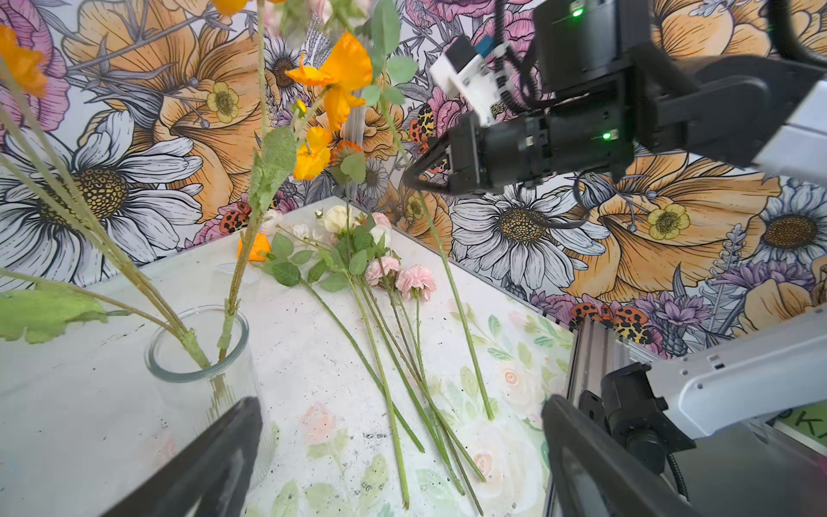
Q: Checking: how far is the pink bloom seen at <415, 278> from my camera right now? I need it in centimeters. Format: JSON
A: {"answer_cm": 56.3}
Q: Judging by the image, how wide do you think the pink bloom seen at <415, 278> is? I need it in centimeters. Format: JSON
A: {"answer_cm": 7.6}
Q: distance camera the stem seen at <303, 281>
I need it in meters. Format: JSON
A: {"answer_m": 0.558}
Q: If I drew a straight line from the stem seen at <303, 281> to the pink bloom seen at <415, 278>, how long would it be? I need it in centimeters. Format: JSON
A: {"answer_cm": 21.5}
